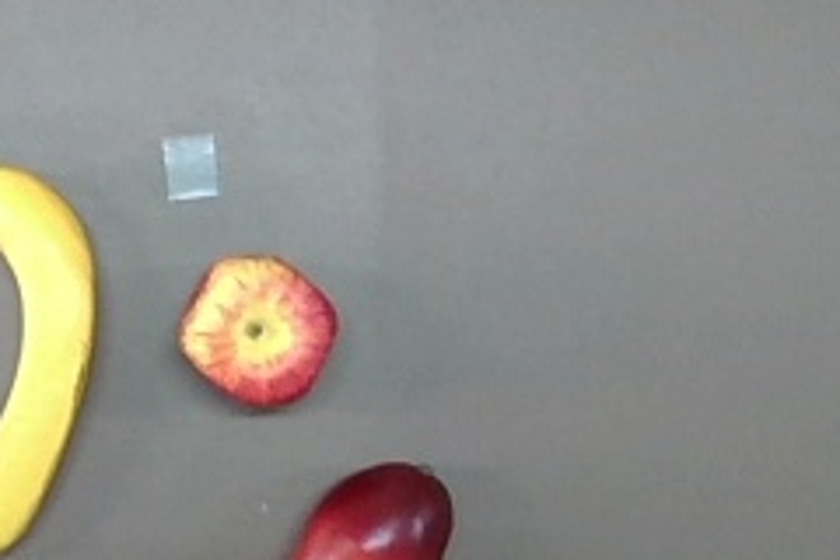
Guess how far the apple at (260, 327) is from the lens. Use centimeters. 59.7
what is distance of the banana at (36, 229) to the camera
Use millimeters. 624
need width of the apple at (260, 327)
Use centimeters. 6.3
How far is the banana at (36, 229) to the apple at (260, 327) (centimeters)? 11.5
